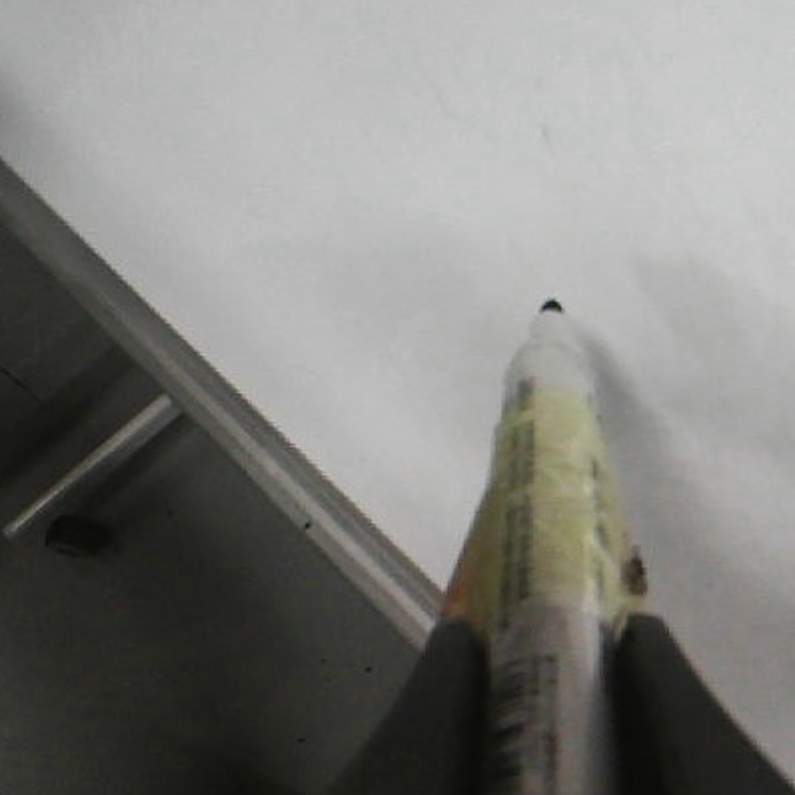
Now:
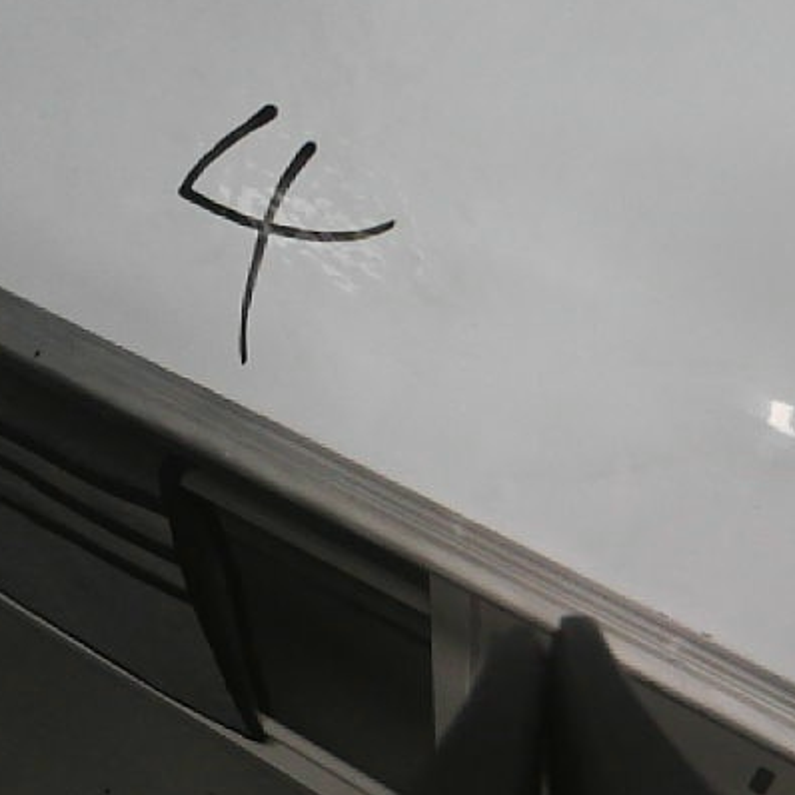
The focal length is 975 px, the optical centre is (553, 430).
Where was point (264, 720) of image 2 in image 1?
hidden
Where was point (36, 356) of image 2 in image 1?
[306, 526]
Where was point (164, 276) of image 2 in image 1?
[452, 485]
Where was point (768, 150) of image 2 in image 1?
out of view
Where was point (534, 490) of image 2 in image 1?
out of view
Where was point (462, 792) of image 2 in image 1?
on the gripper
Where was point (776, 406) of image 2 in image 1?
out of view
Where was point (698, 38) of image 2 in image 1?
out of view
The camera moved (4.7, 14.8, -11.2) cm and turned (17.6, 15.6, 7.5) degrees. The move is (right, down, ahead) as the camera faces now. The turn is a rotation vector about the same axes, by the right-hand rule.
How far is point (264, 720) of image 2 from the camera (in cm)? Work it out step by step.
Same point in image 1: hidden, so can't triangulate
Depth ≈ 66.2 cm
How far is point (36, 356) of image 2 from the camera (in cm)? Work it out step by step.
Same point in image 1: (306, 526)
Lens distortion: small
With the camera's turn undone = (306, 526) rotated by (-17.6, -15.6, -7.5) degrees = (-7, 943)
Parallax in y = 943 - 356 = 587 px
Pixels from centre = 943 - 430 = 513 px
Depth = (focal length * move down - pixels from centre * move ahead) / parallax = (975 * 14.8 - 513 * (-11.2)) / 587 = (14430 - (-5745.6)) / 587 = 20175.6 / 587 = 34.4 cm
